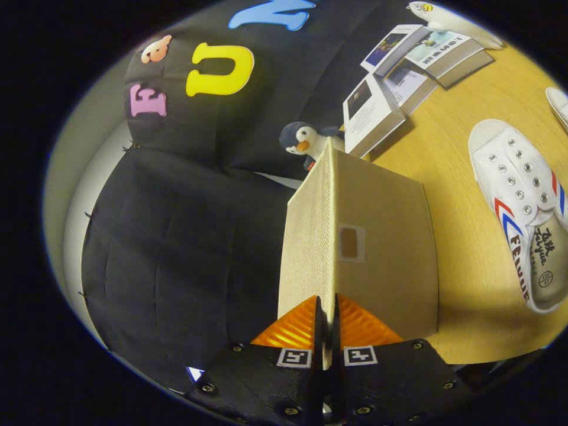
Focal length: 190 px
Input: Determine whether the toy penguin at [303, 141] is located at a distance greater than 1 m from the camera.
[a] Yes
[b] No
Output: [b] No
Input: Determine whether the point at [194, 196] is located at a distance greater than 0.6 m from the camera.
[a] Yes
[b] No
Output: [a] Yes
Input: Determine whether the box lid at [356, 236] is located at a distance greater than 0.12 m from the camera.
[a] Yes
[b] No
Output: [a] Yes
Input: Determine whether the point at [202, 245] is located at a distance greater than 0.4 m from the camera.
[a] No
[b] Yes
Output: [b] Yes
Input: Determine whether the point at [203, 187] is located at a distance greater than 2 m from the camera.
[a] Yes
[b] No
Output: [b] No
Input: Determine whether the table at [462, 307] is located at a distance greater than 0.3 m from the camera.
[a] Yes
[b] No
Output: [b] No
